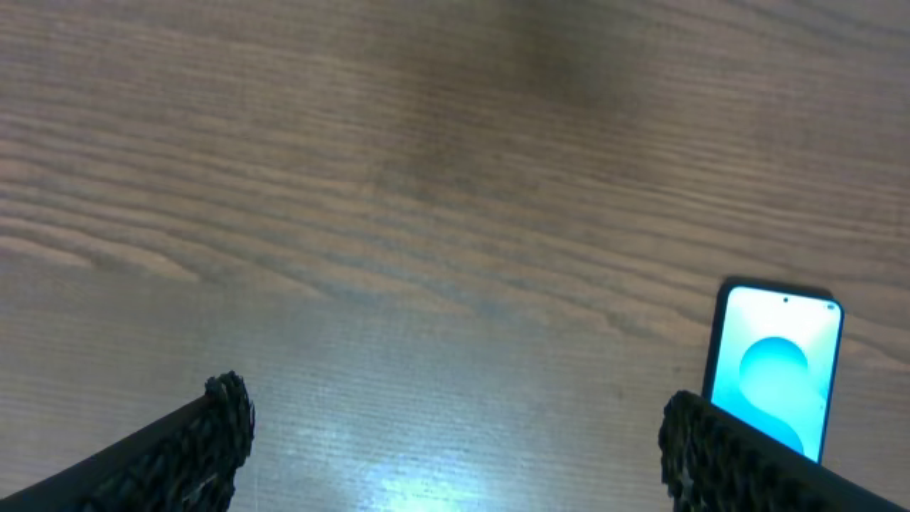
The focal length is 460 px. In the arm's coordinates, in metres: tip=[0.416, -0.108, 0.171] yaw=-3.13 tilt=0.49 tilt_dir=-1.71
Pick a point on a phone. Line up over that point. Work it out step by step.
Phone: pixel (778, 320)
Going straight down, the gripper lands at: (433, 323)
Offset right in the image ≈ 0.206 m
Offset up in the image ≈ 0.003 m
Image right, in the arm's axes = (cos(yaw), sin(yaw)) = (cos(-3.13), sin(-3.13)) = (-1.000, -0.012)
Image up, in the arm's axes = (-sin(yaw), cos(yaw)) = (0.012, -1.000)
Move = offset right × image right + offset up × image up = 0.206 × (-1.000, -0.012) + 0.003 × (0.012, -1.000) = (-0.206, -0.005) m
Target = tip + move = (0.416, -0.108) + (-0.206, -0.005) = (0.210, -0.113) m
Distance to move = √((-0.206)² + (-0.005)²) = 0.206 m
Already lined up (within 0.02 m)? 0.206 ≥ 0.02, so no
